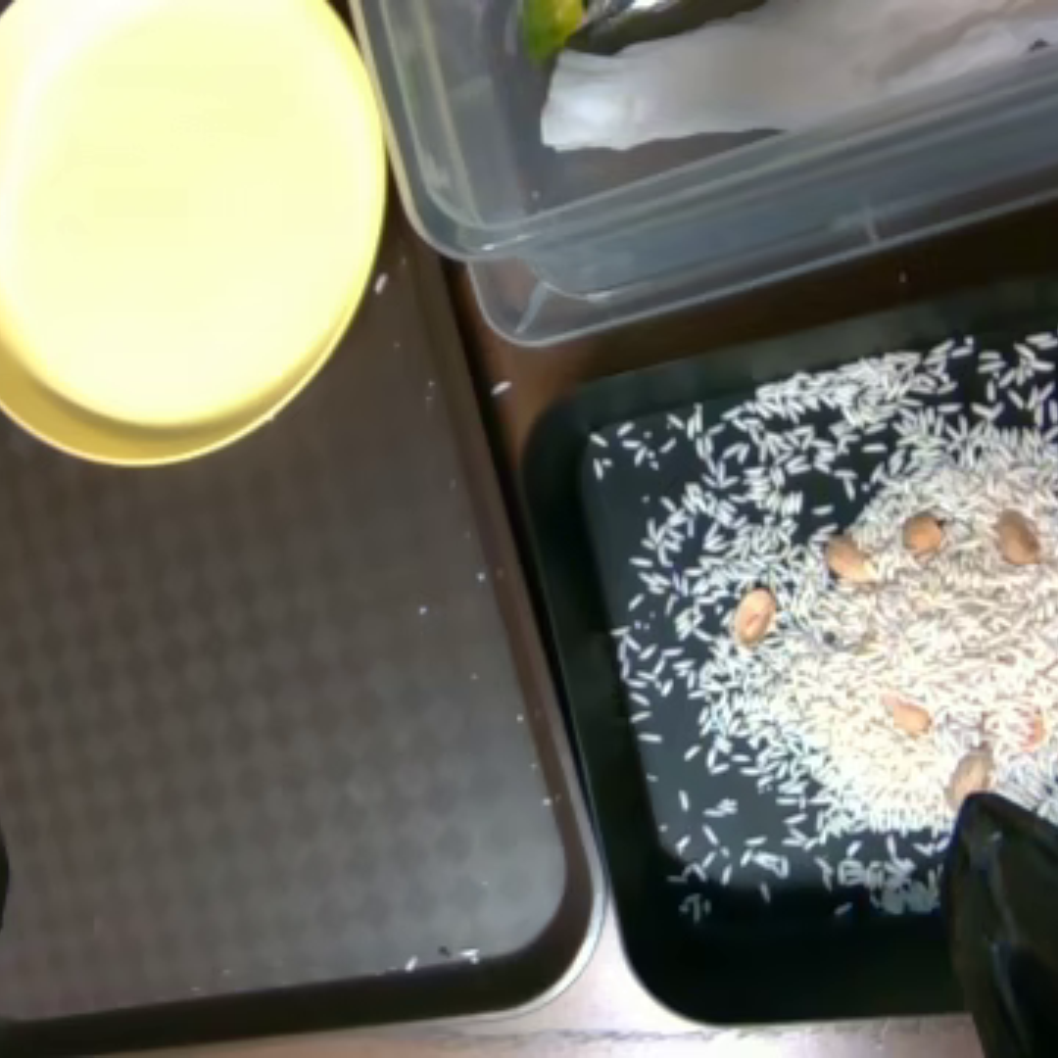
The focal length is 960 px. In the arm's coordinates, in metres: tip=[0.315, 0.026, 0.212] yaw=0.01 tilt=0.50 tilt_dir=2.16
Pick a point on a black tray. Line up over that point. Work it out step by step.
Black tray: at (780, 965)
Going straight down, the gripper lands at: (663, 627)
Error right in the picture ≈ 0.038 m
Error up in the picture ≈ -0.102 m
Picture right, in the arm's axes = (cos(yaw), sin(yaw)) = (cos(0.01), sin(0.01)) = (1.000, 0.010)
Picture up, in the arm's axes = (-sin(yaw), cos(yaw)) = (-0.010, 1.000)
Move = error right × picture right + error up × picture up = 0.038 × (1.000, 0.010) + (-0.102) × (-0.010, 1.000) = (0.039, -0.102) m
Goal = tip + move = (0.315, 0.026) + (0.039, -0.102) = (0.354, -0.076) m
Distance to move = √(0.039² + (-0.102)²) = 0.109 m
Lined up already (within 0.02 m)? 0.109 ≥ 0.02, so no
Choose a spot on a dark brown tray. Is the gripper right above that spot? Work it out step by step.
Dark brown tray: at (207, 648)
Going straight down, the gripper lands at: (663, 627)
Error right in the picture ≈ -0.164 m
Error up in the picture ≈ -0.014 m
Picture right, in the arm's axes = (cos(yaw), sin(yaw)) = (cos(0.01), sin(0.01)) = (1.000, 0.010)
Picture up, in the arm's axes = (-sin(yaw), cos(yaw)) = (-0.010, 1.000)
Move = error right × picture right + error up × picture up = -0.164 × (1.000, 0.010) + (-0.014) × (-0.010, 1.000) = (-0.164, -0.016) m
Goal = tip + move = (0.315, 0.026) + (-0.164, -0.016) = (0.151, 0.010) m
Distance to move = √((-0.164)² + (-0.016)²) = 0.165 m
Lined up (within 0.02 m)? 0.165 ≥ 0.02, so no
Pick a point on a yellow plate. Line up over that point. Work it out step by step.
Yellow plate: at (160, 180)
Going straight down, the gripper lands at: (663, 627)
Error right in the picture ≈ -0.182 m
Error up in the picture ≈ 0.158 m
Picture right, in the arm's axes = (cos(yaw), sin(yaw)) = (cos(0.01), sin(0.01)) = (1.000, 0.010)
Picture up, in the arm's axes = (-sin(yaw), cos(yaw)) = (-0.010, 1.000)
Move = error right × picture right + error up × picture up = -0.182 × (1.000, 0.010) + 0.158 × (-0.010, 1.000) = (-0.184, 0.156) m
Goal = tip + move = (0.315, 0.026) + (-0.184, 0.156) = (0.131, 0.182) m
Distance to move = √((-0.184)² + 0.156²) = 0.241 m
Lined up already (within 0.02 m)? 0.241 ≥ 0.02, so no
